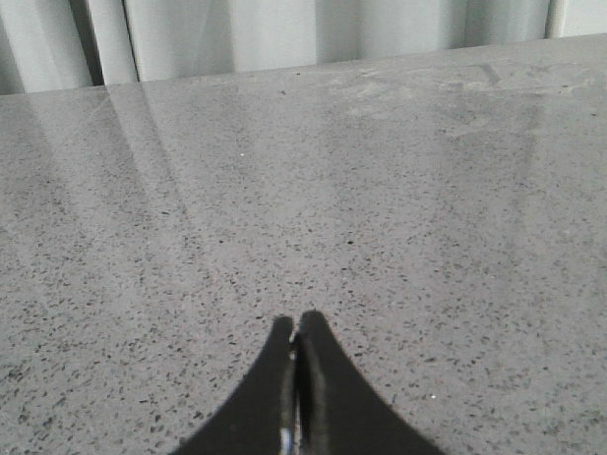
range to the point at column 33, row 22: 56.7 centimeters
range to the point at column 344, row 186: 32.6 centimeters
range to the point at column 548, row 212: 27.8 centimeters
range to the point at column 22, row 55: 59.7 centimeters
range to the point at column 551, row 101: 43.1 centimeters
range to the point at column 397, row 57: 61.4 centimeters
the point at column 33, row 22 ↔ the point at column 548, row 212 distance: 58.8 centimeters
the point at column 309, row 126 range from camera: 43.2 centimeters
